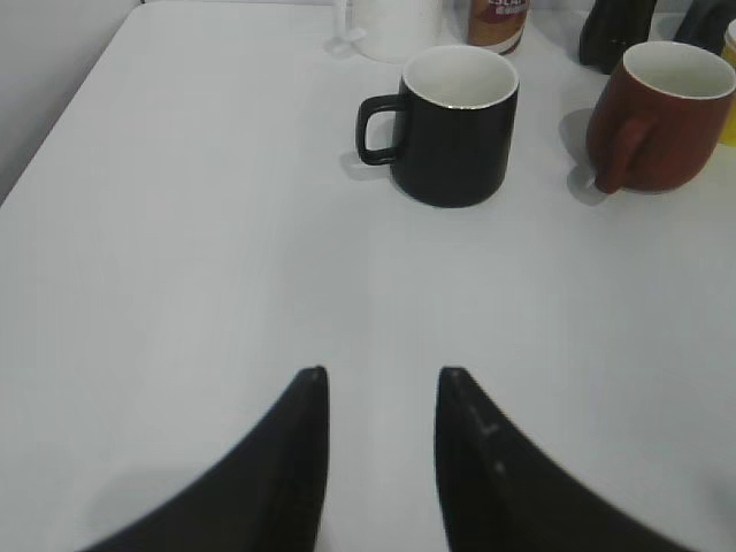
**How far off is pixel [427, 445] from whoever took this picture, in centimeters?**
30

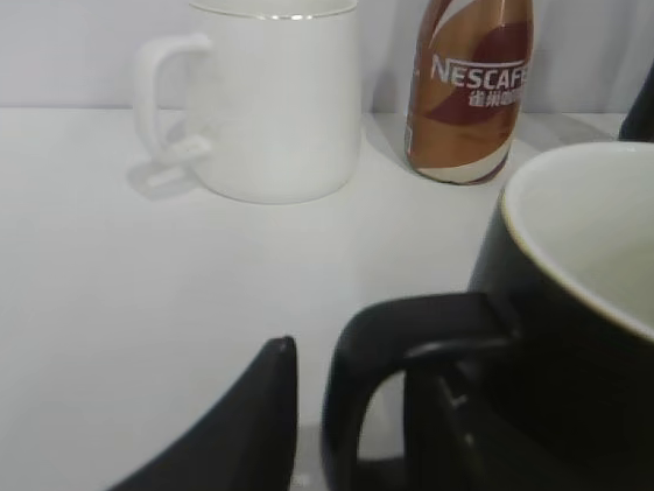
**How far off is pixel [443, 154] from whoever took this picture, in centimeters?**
29

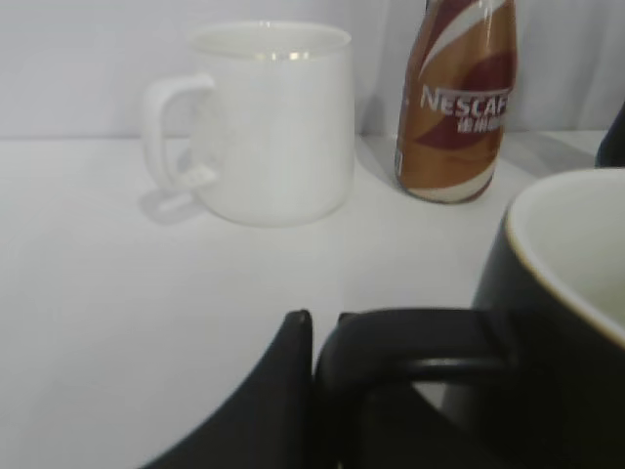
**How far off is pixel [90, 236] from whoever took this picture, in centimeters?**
24

